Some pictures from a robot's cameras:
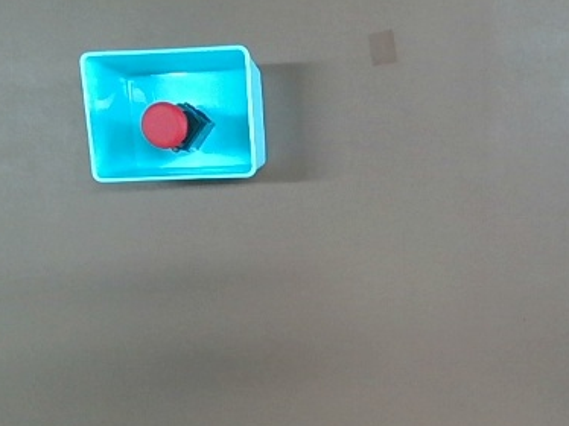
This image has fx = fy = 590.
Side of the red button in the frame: left.
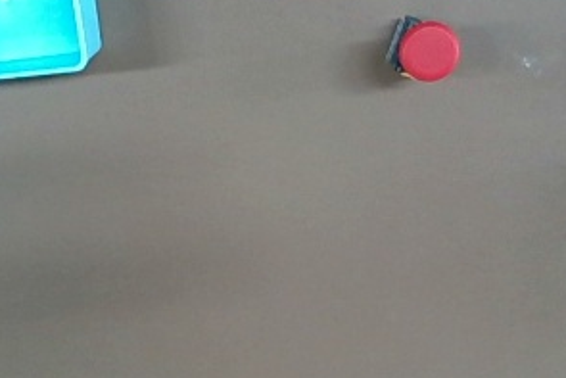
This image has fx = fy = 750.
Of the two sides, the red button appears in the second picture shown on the right.
